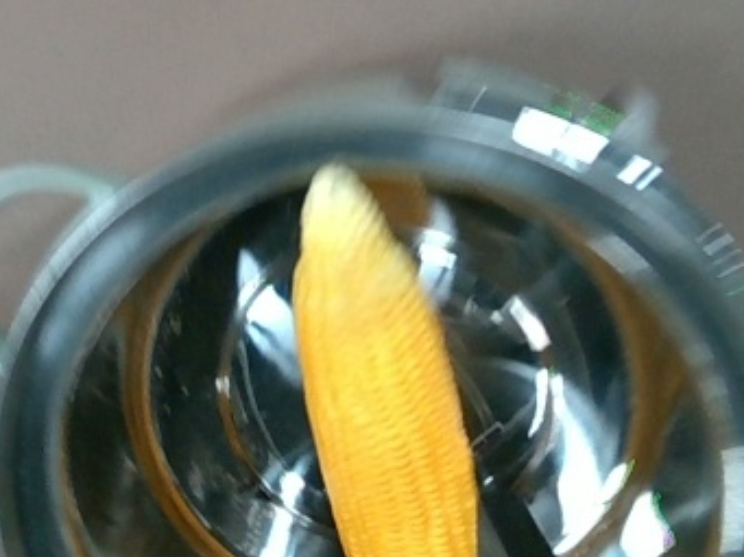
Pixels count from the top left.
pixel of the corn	(x=385, y=413)
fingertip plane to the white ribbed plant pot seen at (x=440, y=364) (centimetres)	Not found.
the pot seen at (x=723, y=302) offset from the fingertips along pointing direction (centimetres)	6.3
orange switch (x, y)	No orange switch in view.
